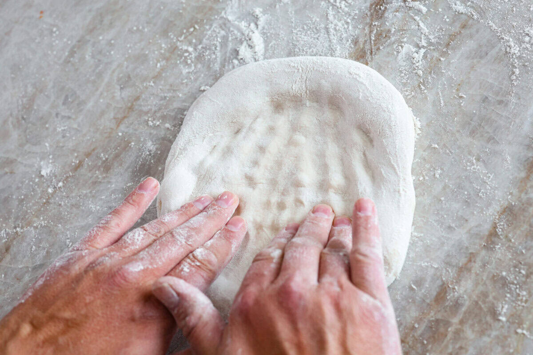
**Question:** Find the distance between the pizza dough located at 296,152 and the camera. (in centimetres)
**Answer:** The z-distance from the camera to the pizza dough located at 296,152 is 40.5cm.

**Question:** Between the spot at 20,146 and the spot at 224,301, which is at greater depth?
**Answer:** Of the spot at 20,146 and the spot at 224,301, the one farther from the camera is the spot at 20,146.

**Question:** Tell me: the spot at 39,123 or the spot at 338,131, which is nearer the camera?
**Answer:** Out of the spot at 39,123 and the spot at 338,131, closest to the camera is the spot at 338,131.

